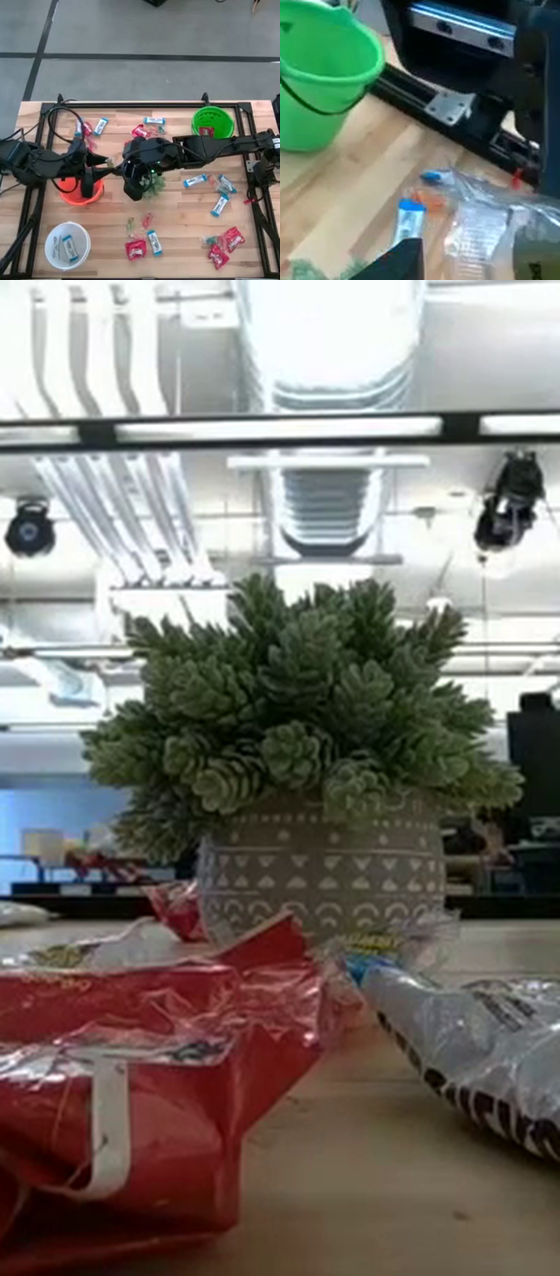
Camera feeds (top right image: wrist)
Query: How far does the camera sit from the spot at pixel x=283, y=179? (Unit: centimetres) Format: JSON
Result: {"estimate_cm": 55.4}
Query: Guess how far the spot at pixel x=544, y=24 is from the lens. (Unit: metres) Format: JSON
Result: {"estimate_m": 0.129}
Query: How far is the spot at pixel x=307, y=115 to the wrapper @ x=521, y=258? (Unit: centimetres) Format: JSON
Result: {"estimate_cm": 46.0}
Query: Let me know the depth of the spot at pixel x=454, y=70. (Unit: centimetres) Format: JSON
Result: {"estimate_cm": 19.4}
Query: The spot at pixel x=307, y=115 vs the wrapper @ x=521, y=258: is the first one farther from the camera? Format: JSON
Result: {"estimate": true}
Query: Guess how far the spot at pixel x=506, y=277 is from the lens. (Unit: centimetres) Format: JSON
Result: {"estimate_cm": 10.0}
